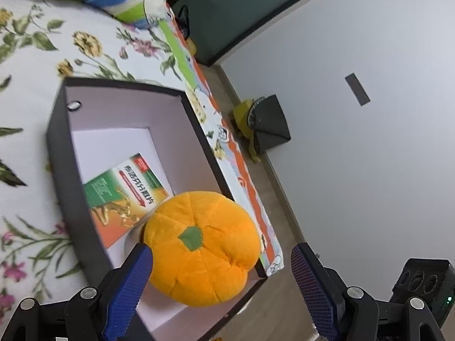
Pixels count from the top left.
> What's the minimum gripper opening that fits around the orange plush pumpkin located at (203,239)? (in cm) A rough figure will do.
About 13 centimetres.
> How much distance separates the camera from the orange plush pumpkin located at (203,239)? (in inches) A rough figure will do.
About 10 inches.
